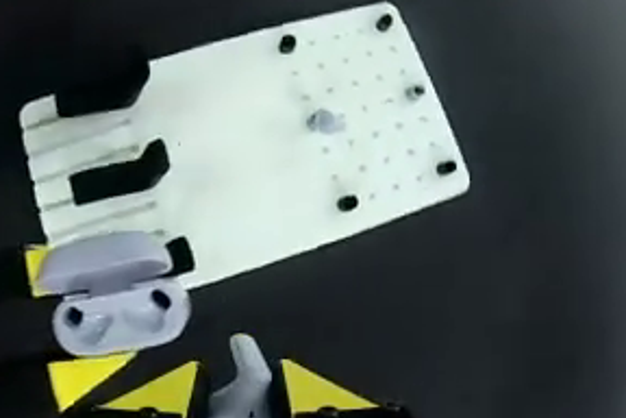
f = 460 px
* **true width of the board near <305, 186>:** 15.9 cm
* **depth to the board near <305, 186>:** 30.5 cm
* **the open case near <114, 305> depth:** 15.5 cm
